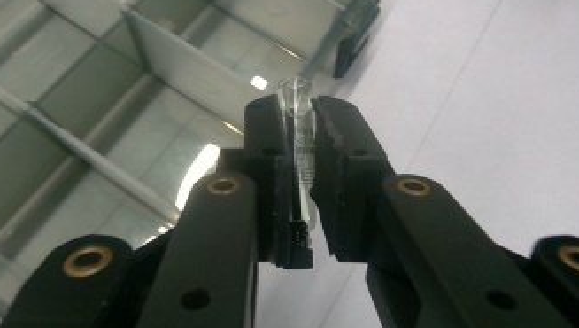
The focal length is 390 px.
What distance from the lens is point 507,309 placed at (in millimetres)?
55

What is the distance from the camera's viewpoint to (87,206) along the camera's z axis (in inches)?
5.86

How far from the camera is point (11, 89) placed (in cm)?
16.0

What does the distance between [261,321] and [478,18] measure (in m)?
0.190

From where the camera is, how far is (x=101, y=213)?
14.9cm

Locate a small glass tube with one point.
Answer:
[298,123]

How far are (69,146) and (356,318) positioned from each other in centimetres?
12.9

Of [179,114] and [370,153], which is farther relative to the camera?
[179,114]

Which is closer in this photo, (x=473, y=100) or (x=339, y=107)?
(x=339, y=107)

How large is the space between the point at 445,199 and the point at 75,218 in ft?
0.445

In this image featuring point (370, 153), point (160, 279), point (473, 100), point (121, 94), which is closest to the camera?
point (160, 279)

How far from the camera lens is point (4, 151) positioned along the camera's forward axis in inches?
4.64

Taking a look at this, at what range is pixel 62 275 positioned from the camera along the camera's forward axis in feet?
0.188

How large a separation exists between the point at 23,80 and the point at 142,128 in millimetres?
58

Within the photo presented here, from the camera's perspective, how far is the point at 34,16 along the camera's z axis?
0.567 ft

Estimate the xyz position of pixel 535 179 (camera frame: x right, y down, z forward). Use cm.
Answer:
(11.4, 0.7, 18.3)

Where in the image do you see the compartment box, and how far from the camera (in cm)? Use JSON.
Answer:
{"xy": [29, 110], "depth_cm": 11.7}

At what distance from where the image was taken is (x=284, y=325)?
0.479 feet

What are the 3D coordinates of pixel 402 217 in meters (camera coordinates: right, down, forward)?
(0.021, 0.010, 0.071)
